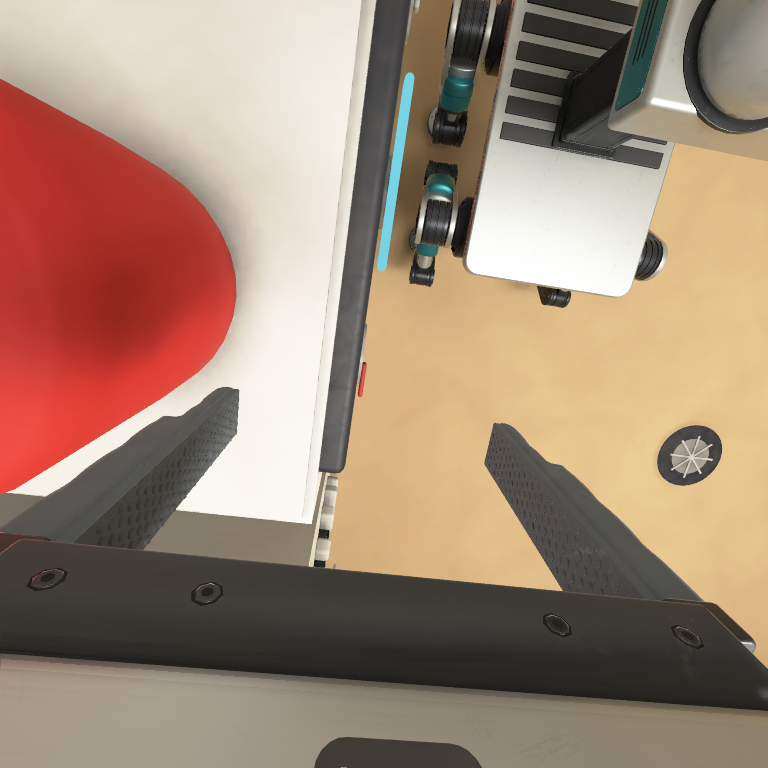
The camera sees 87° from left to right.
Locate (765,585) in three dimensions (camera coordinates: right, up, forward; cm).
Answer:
(169.8, -89.7, 179.4)

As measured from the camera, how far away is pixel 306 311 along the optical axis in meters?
0.433

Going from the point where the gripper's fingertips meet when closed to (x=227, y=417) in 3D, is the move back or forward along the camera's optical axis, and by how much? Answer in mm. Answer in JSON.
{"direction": "back", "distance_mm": 23}

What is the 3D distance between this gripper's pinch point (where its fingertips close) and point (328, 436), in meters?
0.301

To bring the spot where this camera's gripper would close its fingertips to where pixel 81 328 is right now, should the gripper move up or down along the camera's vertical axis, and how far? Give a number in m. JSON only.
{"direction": "up", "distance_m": 0.048}

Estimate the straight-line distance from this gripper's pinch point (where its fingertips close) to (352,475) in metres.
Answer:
1.388

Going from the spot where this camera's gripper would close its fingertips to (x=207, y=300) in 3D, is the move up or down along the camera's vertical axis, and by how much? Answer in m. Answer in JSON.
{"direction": "up", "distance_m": 0.089}

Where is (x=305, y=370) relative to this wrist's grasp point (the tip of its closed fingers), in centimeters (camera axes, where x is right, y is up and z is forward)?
(-7.9, 3.8, 24.3)

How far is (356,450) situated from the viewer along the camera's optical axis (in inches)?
60.01

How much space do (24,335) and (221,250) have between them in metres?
0.225

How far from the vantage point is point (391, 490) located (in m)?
1.576

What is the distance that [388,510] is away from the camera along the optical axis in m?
1.599

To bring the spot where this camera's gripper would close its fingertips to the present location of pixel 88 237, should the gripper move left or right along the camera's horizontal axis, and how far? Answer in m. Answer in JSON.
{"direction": "left", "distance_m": 0.128}

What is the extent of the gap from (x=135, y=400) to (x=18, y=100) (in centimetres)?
16.2

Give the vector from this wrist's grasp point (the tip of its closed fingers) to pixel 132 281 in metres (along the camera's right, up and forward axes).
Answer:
(-0.126, 0.077, 0.009)

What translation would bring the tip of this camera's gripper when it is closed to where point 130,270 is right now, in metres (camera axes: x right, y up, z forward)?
(-0.126, 0.083, 0.008)

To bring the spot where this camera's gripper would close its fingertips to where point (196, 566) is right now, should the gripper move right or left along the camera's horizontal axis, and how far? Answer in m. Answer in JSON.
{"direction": "left", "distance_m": 0.023}

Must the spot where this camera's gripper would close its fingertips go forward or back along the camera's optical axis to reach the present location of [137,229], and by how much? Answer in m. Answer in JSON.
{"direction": "forward", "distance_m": 0.022}

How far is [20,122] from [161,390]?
0.176 m

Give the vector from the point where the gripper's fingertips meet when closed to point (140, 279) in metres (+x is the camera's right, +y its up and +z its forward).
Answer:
(-0.126, 0.081, 0.017)
